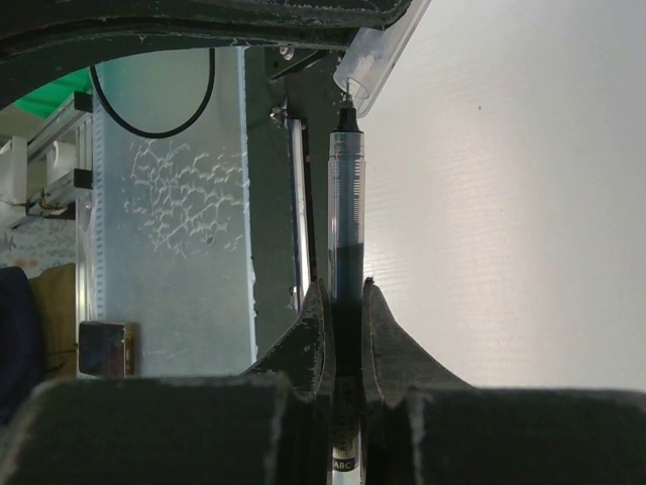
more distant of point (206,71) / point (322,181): point (206,71)
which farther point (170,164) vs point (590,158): point (170,164)
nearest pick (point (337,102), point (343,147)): point (343,147)
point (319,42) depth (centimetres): 12.0
